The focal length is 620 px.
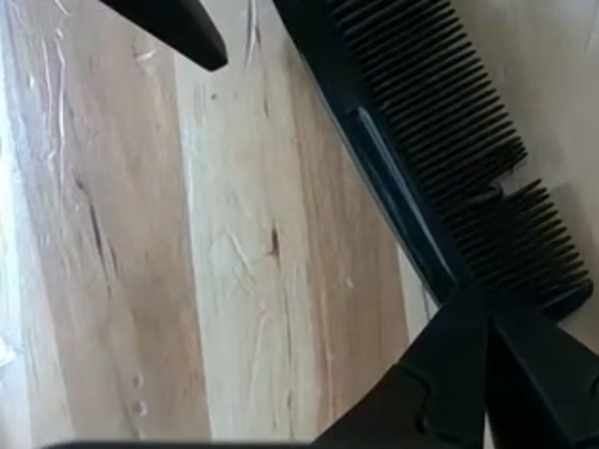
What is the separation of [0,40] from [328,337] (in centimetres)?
9.3

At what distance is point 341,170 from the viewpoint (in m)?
0.111

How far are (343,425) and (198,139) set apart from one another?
0.245 feet

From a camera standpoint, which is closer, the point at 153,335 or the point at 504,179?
the point at 504,179

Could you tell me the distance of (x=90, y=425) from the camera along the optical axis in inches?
5.23

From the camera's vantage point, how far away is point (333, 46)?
10.7cm

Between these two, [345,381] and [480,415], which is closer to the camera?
[480,415]

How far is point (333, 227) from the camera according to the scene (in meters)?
0.111

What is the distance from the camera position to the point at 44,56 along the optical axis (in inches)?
5.44

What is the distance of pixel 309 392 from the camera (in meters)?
0.115

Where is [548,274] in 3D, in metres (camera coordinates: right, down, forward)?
(0.040, 0.008, 0.095)

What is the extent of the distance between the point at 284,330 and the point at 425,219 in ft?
0.113

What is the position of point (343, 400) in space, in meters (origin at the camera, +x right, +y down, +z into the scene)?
(0.008, 0.032, 0.112)

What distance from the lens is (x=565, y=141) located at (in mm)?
97

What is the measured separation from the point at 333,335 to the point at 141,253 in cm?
4.2

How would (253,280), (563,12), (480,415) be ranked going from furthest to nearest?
(253,280)
(563,12)
(480,415)

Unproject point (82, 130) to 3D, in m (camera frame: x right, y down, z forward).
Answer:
(-0.042, -0.019, 0.134)

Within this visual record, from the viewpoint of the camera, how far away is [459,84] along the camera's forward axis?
10.0cm

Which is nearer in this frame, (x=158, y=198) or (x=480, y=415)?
(x=480, y=415)

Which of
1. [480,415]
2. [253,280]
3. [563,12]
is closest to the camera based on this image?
[480,415]

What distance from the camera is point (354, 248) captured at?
0.110 m

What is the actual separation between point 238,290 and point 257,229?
12mm

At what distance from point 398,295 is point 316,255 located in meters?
0.017
